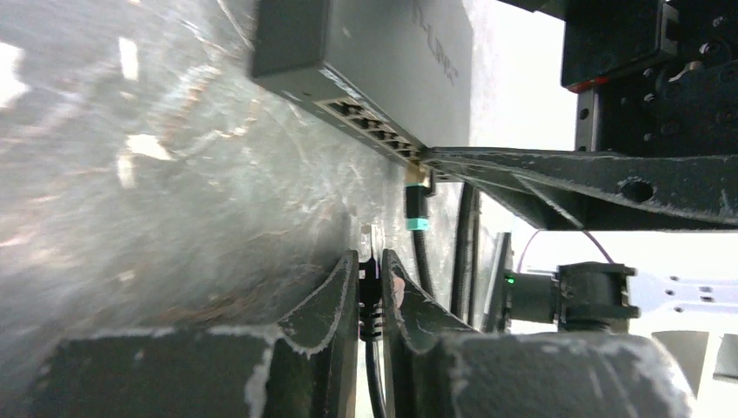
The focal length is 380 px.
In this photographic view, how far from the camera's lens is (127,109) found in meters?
0.075

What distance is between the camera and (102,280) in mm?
71

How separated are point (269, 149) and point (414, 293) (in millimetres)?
59

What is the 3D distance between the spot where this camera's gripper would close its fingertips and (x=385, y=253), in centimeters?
1.7

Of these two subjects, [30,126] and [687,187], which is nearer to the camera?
[30,126]

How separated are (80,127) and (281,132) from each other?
0.055 metres

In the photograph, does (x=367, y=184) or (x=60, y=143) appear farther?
(x=367, y=184)

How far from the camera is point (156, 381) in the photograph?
0.031 m

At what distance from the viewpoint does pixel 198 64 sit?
0.293 feet

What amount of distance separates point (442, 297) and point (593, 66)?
6.81 inches

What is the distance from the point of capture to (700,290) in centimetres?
38.9

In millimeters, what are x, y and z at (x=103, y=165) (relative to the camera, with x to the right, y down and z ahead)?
(-52, -9, 71)

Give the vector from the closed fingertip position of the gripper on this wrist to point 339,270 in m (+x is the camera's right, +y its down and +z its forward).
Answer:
(-0.009, 0.000, -0.032)

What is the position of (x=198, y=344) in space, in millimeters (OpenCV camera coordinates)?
(-16, 12, 33)

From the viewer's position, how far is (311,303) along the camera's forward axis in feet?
0.298

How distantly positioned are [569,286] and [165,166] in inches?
18.78

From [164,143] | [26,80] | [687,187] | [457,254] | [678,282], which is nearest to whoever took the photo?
[26,80]

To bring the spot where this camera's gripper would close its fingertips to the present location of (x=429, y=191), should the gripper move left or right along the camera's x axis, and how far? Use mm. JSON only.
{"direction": "right", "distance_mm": 29}

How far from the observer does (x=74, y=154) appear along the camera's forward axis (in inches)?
2.62

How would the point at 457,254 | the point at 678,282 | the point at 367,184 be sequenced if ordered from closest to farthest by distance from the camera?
the point at 367,184 < the point at 457,254 < the point at 678,282

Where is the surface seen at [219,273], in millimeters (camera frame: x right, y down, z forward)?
(-40, 16, 96)

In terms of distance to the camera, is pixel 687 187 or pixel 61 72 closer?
pixel 61 72

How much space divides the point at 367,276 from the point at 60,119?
0.079 metres

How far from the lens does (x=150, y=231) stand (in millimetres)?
79

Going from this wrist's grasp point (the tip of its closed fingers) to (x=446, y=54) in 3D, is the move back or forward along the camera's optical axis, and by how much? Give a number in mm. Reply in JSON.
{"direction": "forward", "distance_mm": 40}

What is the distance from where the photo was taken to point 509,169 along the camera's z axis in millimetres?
148

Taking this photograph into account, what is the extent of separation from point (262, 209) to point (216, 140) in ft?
0.079
